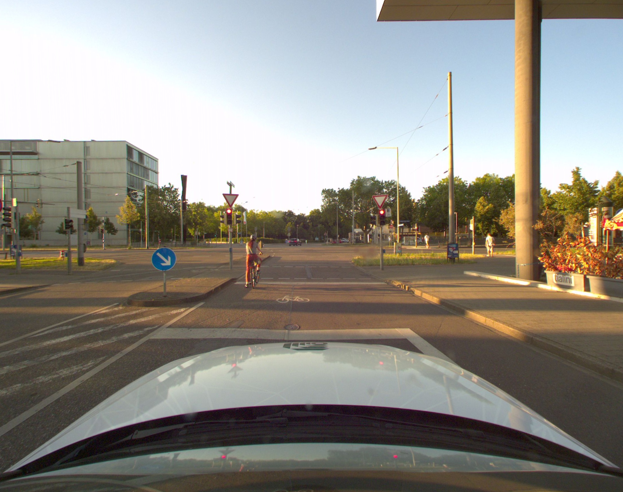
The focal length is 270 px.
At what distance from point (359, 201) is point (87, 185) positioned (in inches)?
2697

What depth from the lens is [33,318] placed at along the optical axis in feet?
18.5

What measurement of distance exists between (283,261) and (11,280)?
45.3 ft

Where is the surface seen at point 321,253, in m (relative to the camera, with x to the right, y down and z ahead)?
(0.92, 0.77, 27.37)

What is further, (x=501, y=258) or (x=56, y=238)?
(x=56, y=238)

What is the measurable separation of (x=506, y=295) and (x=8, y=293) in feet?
50.9

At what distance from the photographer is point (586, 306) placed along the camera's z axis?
5.83 metres

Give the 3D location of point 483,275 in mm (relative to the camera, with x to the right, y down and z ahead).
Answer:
(6538, 1122, 10706)

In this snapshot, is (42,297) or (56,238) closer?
(42,297)

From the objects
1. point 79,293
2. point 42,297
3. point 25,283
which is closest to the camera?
point 42,297

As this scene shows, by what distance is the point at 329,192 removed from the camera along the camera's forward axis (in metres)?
66.8

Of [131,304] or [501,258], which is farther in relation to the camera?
[501,258]

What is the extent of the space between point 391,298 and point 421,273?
5.53 meters

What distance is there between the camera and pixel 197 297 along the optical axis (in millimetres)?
7053

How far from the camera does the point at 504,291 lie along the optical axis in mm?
7544

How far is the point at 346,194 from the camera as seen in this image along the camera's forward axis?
219ft

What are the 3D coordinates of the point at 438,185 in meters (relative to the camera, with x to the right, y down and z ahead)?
(31.49, -14.88, 68.71)

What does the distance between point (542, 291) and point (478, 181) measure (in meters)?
78.7

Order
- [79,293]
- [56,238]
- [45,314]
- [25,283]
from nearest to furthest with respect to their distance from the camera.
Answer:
[45,314]
[79,293]
[25,283]
[56,238]

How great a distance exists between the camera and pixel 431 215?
6163cm

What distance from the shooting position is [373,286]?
9.35 meters

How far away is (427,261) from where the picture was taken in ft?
56.3

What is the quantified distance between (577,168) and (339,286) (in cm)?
2645
